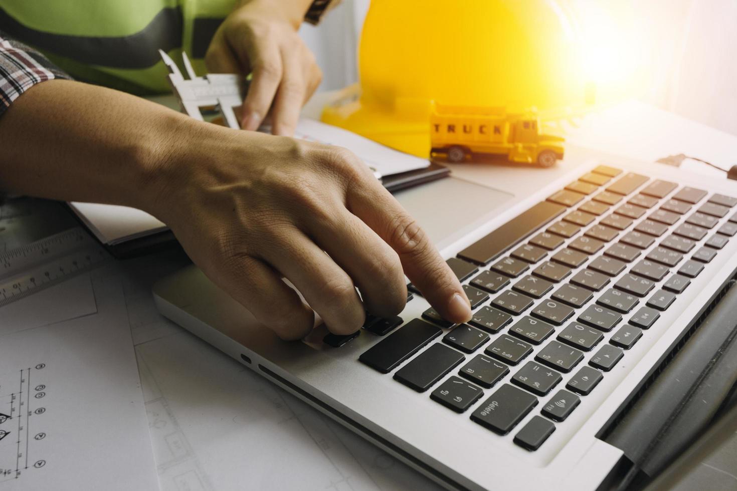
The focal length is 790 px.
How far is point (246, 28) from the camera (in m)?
0.774
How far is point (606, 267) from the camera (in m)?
0.558
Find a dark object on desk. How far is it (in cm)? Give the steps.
Location: (171, 242)
Opposite edges: (106, 248), (448, 169)
Size in pixels = √((448 - 106)² + (248 - 169)²) = 351 px
True size ≈ 25.9 cm
Depth = focal length · true size / size in pixels = 790 · 25.9 / 351 = 58.3 cm
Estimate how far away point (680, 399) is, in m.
0.461
